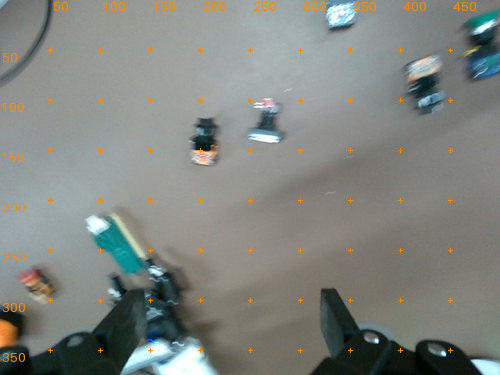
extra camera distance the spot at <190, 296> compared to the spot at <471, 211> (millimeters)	148
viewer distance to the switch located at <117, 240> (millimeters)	574
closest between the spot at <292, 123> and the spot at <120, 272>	spot at <292, 123>
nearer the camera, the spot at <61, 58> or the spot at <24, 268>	spot at <61, 58>
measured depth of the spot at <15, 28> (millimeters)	513
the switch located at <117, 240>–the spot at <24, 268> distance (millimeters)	297
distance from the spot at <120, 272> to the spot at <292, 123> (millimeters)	472
